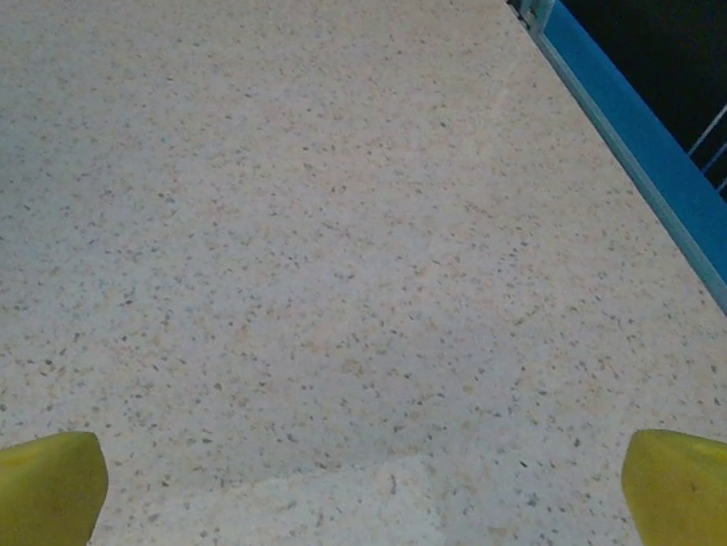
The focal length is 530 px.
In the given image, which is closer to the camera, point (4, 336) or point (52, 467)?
point (52, 467)

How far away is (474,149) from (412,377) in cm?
17.3

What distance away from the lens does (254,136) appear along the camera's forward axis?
1.097ft

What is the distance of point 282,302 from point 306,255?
1.27 inches

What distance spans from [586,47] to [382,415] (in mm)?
398

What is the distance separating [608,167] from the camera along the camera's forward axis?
1.154 feet

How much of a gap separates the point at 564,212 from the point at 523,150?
5.7 cm

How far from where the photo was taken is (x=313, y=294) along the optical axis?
26.9 cm

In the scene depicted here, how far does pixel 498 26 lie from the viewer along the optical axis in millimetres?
448

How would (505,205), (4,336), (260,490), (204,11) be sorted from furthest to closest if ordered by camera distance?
(204,11), (505,205), (4,336), (260,490)

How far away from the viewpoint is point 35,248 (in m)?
0.268

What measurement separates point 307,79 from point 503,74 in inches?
5.99

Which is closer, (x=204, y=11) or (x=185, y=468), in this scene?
(x=185, y=468)

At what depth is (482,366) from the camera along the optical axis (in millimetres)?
255

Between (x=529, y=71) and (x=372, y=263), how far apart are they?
235 mm

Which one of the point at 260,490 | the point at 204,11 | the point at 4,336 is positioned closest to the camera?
the point at 260,490

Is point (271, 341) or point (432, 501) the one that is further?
point (271, 341)

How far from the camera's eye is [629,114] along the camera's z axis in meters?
0.418

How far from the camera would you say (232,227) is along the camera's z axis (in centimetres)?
28.9

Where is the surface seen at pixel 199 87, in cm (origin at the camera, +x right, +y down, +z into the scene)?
(-11.4, -12.8, 35.9)

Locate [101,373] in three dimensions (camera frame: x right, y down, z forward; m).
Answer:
(-0.117, 0.045, 0.232)

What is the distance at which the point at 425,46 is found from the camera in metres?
0.417

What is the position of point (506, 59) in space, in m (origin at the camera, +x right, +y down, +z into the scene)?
(0.114, -0.171, 0.418)
